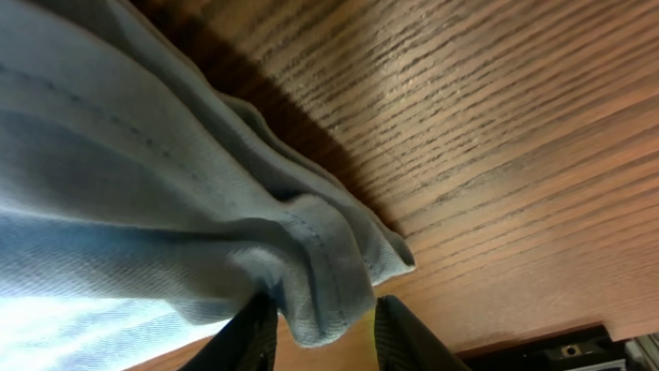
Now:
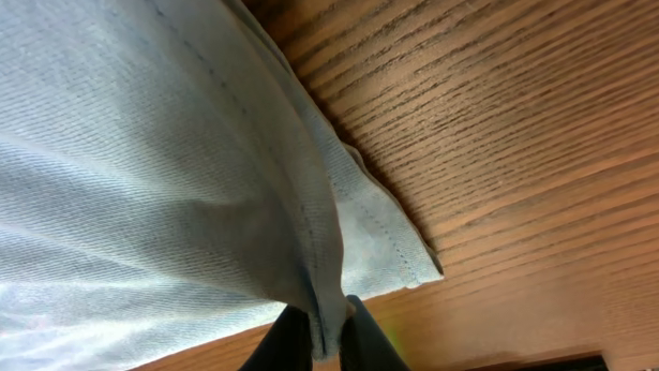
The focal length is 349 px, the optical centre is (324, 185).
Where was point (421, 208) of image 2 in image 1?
[374, 183]
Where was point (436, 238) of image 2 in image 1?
[401, 220]
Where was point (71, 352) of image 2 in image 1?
out of view
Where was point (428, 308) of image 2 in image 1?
[405, 298]
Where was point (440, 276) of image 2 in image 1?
[409, 267]
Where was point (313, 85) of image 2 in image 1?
[157, 2]
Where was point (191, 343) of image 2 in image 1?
[130, 362]
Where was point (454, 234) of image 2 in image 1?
[424, 213]
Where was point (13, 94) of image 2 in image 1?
out of view
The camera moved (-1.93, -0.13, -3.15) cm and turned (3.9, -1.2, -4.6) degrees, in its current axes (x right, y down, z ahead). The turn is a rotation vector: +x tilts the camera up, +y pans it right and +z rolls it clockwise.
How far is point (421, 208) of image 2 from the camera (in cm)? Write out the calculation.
Match in image 1: (374, 183)
Lens distortion: small
Corrected for the turn = (374, 183) rotated by (-3.9, 1.2, 4.6) degrees = (381, 211)
Parallax in x = 381 − 421 = -40 px
Pixels from centre = 381 − 324 = 57 px
Depth = (focal length × move right − pixels from centre × move ahead) / parallax = (349 × (-1.93) − 57 × (-3.15)) / (-40) = (-673.57 − (-179.55)) / (-40) = -494.02 / (-40) = 12.4 cm
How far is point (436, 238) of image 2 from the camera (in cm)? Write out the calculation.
Match in image 1: (401, 220)
Lens distortion: small
Corrected for the turn = (401, 220) rotated by (-3.9, 1.2, 4.6) degrees = (405, 251)
Parallax in x = 405 − 436 = -31 px
Pixels from centre = 405 − 324 = 81 px
Depth = (focal length × move right − pixels from centre × move ahead) / parallax = (349 × (-1.93) − 81 × (-3.15)) / (-31) = (-673.57 − (-255.15)) / (-31) = -418.42 / (-31) = 13.5 cm
